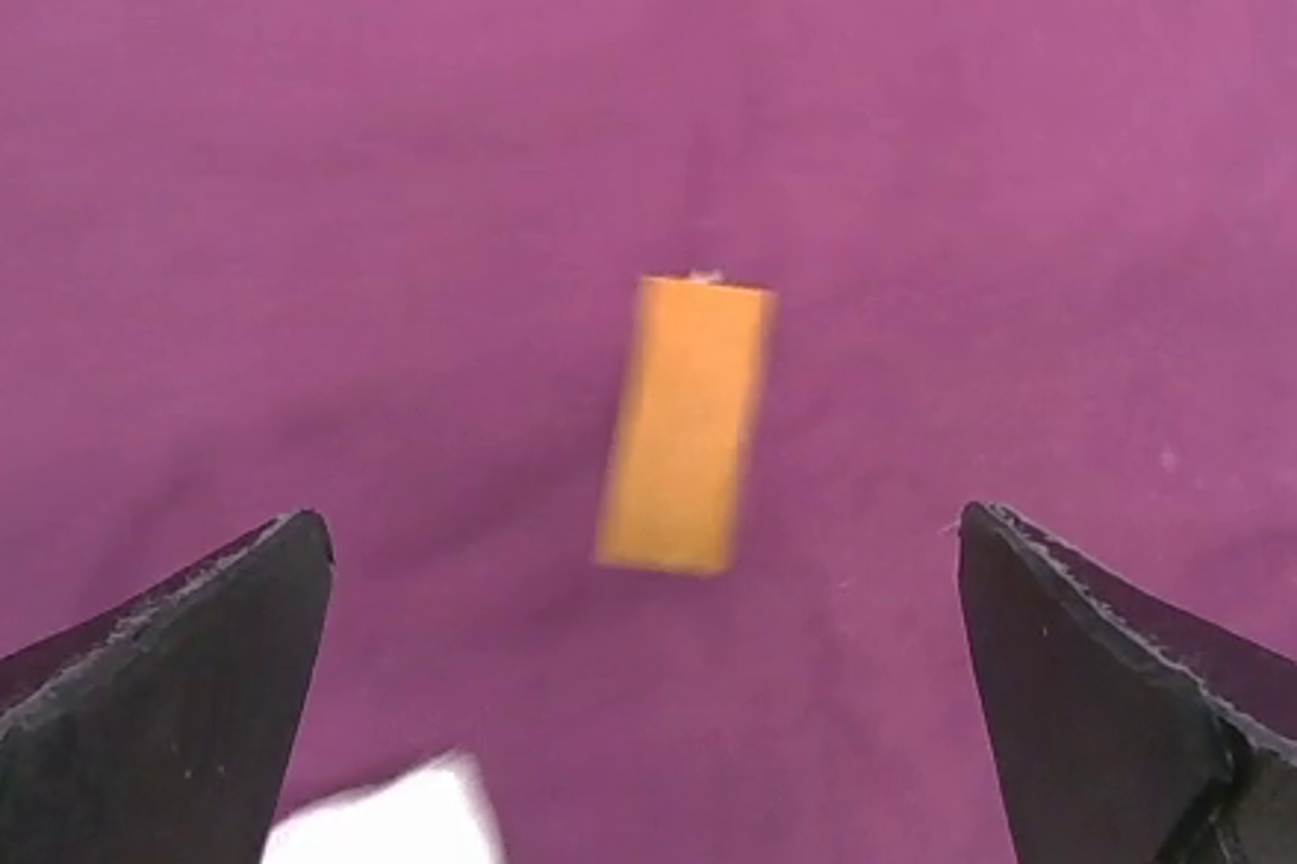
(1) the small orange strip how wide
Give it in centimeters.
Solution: Approximately 2.5 cm.
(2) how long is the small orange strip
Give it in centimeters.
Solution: Approximately 5.6 cm.
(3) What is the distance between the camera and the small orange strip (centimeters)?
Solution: Approximately 22.5 cm.
